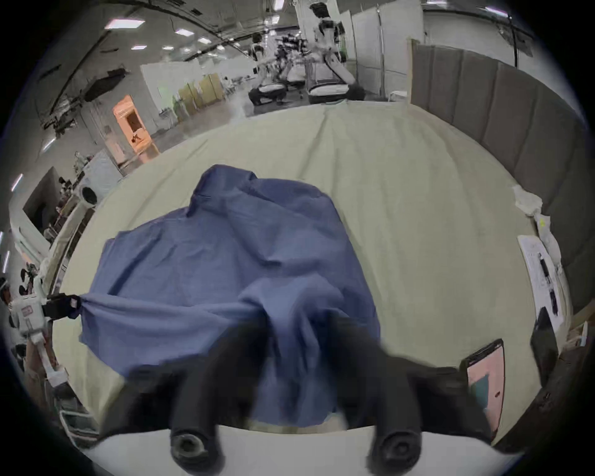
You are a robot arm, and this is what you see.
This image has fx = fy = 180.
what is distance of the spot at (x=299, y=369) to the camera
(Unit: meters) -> 0.09 m.
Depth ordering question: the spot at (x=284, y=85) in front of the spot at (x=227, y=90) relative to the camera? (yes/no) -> Yes.
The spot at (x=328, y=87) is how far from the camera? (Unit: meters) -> 1.57 m.
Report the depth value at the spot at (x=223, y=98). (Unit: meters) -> 5.03 m.
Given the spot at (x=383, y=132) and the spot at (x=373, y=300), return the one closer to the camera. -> The spot at (x=373, y=300).
